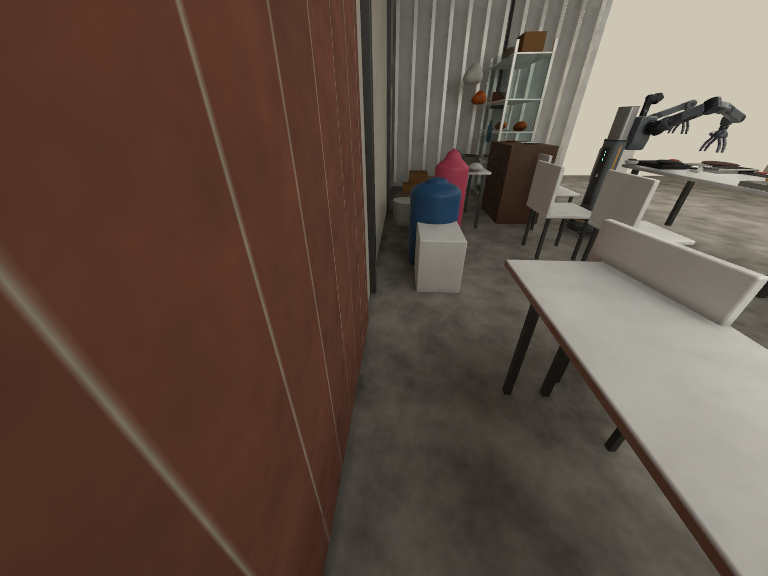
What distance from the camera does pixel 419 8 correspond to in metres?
4.47

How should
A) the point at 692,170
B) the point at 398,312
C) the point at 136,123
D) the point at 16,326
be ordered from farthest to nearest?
the point at 692,170, the point at 398,312, the point at 136,123, the point at 16,326

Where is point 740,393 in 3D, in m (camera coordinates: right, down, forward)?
(0.726, 0.215, 0.557)

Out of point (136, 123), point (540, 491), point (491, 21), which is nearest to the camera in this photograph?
point (136, 123)

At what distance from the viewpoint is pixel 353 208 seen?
1.18 meters

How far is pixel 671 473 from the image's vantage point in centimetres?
43.1

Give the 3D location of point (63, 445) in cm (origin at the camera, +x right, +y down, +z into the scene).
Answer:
(-20.0, 9.9, 17.1)

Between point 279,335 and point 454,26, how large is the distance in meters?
6.17

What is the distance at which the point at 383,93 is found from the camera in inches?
117.83

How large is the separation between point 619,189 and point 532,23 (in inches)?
172.52

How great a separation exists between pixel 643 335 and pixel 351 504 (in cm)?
107.6

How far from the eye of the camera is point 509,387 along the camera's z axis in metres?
1.37

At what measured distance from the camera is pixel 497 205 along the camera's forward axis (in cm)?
368.8

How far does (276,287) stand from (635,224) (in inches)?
96.92

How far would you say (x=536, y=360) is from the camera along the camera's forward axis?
5.250 ft

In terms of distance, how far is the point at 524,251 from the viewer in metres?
2.94

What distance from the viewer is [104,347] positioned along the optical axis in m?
0.19

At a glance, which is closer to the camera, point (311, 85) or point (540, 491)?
point (311, 85)

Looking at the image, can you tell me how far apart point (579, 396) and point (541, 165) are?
7.164ft

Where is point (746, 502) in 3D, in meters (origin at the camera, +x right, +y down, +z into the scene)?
(0.527, 0.312, 0.398)

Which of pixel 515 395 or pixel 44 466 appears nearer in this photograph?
pixel 44 466

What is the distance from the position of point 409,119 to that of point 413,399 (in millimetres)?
5460

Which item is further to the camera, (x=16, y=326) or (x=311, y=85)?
(x=311, y=85)
